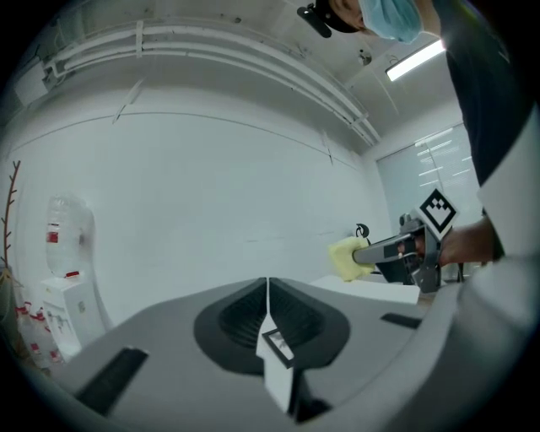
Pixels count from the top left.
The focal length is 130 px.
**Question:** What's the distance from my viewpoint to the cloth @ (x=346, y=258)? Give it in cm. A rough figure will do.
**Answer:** roughly 20 cm

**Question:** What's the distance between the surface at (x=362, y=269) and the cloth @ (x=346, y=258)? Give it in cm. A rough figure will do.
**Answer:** roughly 3 cm

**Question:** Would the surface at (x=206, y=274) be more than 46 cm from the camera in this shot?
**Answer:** yes

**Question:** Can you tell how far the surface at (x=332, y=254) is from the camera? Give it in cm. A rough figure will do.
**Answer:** roughly 22 cm

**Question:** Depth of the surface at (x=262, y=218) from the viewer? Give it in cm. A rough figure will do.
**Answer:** roughly 100 cm

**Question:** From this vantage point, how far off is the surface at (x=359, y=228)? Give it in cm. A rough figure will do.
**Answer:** roughly 142 cm

